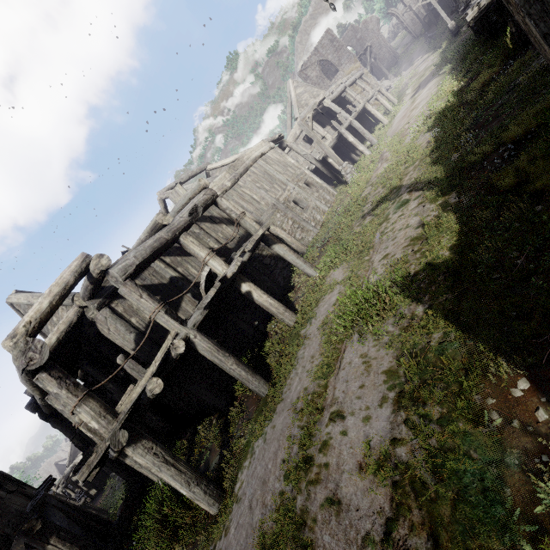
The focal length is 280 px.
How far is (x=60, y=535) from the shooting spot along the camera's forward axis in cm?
635

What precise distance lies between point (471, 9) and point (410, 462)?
16.7 metres

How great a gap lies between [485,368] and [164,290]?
8.77 metres

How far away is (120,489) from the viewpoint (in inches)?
1038

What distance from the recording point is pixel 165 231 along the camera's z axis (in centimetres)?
788

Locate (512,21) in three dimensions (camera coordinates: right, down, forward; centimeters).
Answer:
(757, -809, 877)

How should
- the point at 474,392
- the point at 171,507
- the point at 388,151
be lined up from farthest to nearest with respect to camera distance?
the point at 388,151 → the point at 171,507 → the point at 474,392

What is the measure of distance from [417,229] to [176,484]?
23.7 feet

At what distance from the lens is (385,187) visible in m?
10.2

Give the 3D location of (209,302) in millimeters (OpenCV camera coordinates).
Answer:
(-1760, 725, 7363)

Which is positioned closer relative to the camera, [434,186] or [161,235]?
[434,186]

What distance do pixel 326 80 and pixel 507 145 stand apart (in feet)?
128

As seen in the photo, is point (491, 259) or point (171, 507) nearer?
point (491, 259)

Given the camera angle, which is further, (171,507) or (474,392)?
(171,507)

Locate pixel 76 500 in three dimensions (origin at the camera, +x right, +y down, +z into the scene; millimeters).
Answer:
(-16006, 18149, 22125)

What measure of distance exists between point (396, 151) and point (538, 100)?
6.58m

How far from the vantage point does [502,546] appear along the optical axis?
6.89 feet

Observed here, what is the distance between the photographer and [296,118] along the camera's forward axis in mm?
22547

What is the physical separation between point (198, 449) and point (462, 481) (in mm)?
7563

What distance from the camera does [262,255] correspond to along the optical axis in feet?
40.5

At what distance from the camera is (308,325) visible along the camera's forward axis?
733cm

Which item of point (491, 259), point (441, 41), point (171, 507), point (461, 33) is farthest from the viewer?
point (441, 41)

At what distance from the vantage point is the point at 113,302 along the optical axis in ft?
27.7
